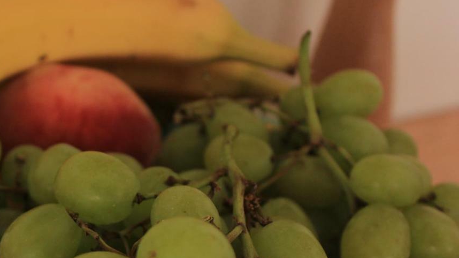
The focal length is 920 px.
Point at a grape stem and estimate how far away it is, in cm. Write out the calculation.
Location: (316, 122)
Opposite edges: (303, 36), (351, 212)
Span in pixels = sqrt((351 - 303)^2 + (212 - 36)^2) = 182 px
True span ≈ 5.9 cm
Depth = focal length * true span / span in pixels = 920 * 5.9 / 182 = 29.8 cm
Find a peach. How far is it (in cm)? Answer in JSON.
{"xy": [74, 112], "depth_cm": 33.7}
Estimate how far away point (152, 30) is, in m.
0.37
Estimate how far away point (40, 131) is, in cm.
33.6
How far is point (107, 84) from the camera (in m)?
0.35
